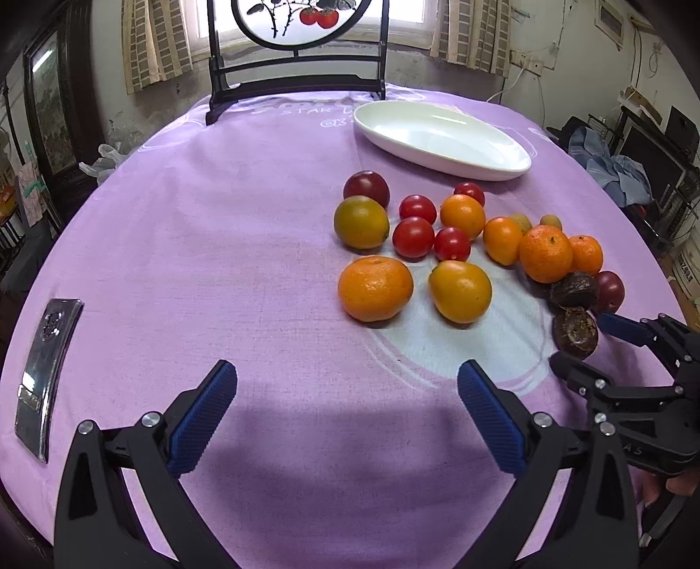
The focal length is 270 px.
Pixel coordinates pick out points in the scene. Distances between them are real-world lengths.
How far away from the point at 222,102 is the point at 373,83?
32.1 centimetres

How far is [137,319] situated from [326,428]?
15.6 centimetres

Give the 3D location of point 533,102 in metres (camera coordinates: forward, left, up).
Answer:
(0.825, -0.913, 0.903)

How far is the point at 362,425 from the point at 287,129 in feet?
1.264

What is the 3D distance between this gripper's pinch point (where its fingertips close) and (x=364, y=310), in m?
0.028

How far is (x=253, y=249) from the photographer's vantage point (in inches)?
7.69

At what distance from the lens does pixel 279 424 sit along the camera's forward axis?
123 mm

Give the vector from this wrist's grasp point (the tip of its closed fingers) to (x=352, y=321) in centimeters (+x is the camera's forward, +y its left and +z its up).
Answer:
(3.0, -0.4, 1.5)

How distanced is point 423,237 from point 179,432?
0.177 meters

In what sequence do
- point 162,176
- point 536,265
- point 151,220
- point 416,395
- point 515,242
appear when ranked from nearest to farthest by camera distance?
point 416,395 < point 536,265 < point 515,242 < point 151,220 < point 162,176

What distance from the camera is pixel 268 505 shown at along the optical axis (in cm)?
9.6

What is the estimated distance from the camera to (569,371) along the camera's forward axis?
0.398ft

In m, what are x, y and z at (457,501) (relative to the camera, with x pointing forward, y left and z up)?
(0.096, -0.057, -0.108)

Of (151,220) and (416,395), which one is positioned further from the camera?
(151,220)

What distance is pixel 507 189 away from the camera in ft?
0.889

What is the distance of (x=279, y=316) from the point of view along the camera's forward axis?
6.36 inches

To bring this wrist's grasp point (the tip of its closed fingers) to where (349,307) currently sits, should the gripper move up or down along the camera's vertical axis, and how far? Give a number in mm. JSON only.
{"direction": "up", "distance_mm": 25}

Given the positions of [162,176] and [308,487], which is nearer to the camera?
[308,487]

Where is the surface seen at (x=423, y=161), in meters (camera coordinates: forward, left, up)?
(0.251, -0.081, 0.132)

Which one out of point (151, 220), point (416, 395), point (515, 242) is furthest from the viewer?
point (151, 220)

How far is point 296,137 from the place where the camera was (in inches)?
12.72

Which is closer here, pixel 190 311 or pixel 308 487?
pixel 308 487

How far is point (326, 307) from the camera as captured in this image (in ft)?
0.546

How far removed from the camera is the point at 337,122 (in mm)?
356

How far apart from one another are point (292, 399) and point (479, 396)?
3.63 inches

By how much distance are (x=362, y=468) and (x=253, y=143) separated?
1.230 feet

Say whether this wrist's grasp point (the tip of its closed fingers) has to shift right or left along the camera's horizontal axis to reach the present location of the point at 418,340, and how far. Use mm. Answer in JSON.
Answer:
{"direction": "right", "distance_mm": 43}
